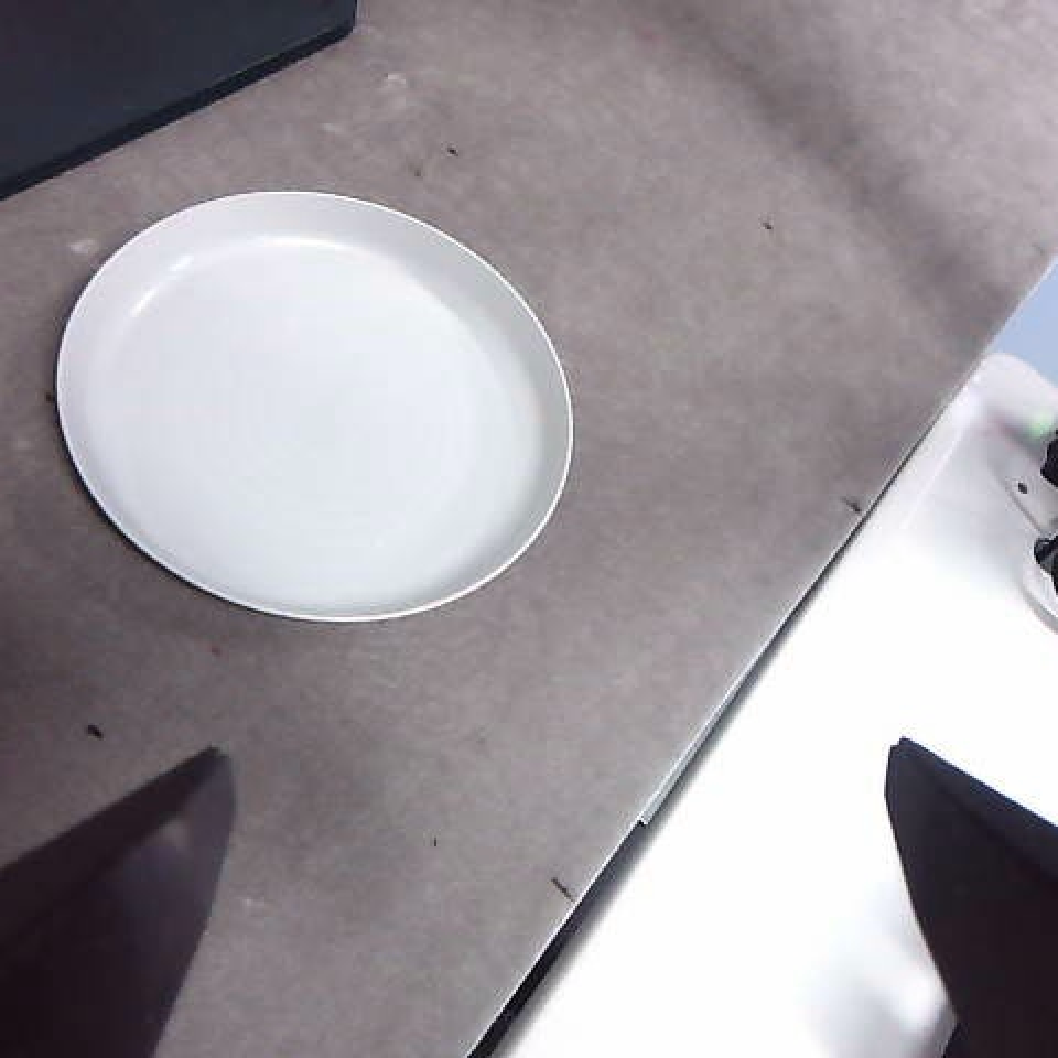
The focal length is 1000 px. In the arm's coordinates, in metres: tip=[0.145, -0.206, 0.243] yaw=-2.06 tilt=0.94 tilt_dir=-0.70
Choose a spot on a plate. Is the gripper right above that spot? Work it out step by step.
Plate: at (314, 406)
Going straight down, the gripper lands at: (366, 996)
Gap right in the picture ≈ -0.043 m
Gap up in the picture ≈ 0.204 m
Picture right, in the arm's axes = (cos(yaw), sin(yaw)) = (cos(-2.06), sin(-2.06)) = (-0.470, -0.883)
Picture up, in the arm's axes = (-sin(yaw), cos(yaw)) = (0.883, -0.470)
Move = gap right · picture right + gap up · picture up = -0.043 · (-0.470, -0.883) + 0.204 · (0.883, -0.470) = (0.200, -0.058) m
New position = tip + move = (0.145, -0.206) + (0.200, -0.058) = (0.345, -0.264) m
Length of the move = √(0.200² + (-0.058)²) = 0.208 m
Lined up (within 0.02 m)? 0.208 ≥ 0.02, so no
